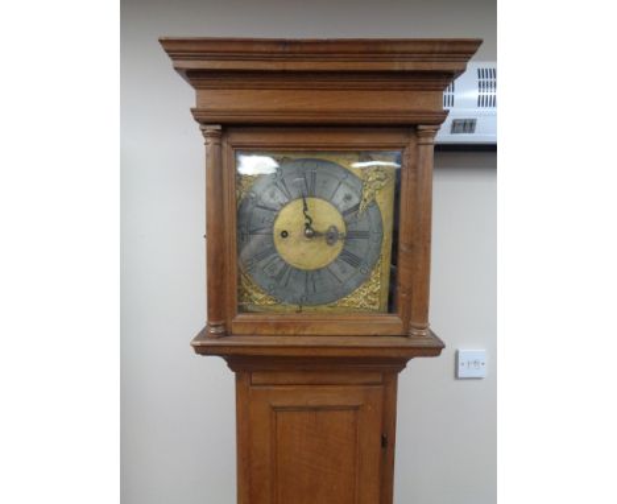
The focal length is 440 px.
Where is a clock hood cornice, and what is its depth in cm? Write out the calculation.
Position in the image: (318, 79)
Endpoints: (176, 69), (455, 77)
Apparent size = √((455 - 176)² + (77 - 69)²) = 279 px
Actual size ≈ 51.3 cm
Distance from the camera = focal length · actual size / apparent size = 440 · 51.3 / 279 = 80.9 cm
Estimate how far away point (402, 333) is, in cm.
86.5
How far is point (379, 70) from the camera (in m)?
0.792
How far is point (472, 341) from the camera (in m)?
1.259
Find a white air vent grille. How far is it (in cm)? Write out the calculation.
Position in the image: (487, 87)
Endpoints: (487, 69), (487, 107)
Apparent size = 107 - 69 = 38 px
Actual size ≈ 9.8 cm
Distance from the camera = focal length · actual size / apparent size = 440 · 9.8 / 38 = 113.5 cm
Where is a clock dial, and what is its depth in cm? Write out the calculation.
Position in the image: (309, 234)
Endpoints: (245, 174), (386, 294)
Apparent size = √((386 - 245)² + (294 - 174)²) = 185 px
Actual size ≈ 36.1 cm
Distance from the camera = focal length · actual size / apparent size = 440 · 36.1 / 185 = 85.9 cm
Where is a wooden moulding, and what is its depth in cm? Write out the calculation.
Position in the image: (321, 347)
Endpoints: (194, 347), (442, 347)
Apparent size = 442 - 194 = 248 px
Actual size ≈ 47.6 cm
Distance from the camera = focal length · actual size / apparent size = 440 · 47.6 / 248 = 84.5 cm
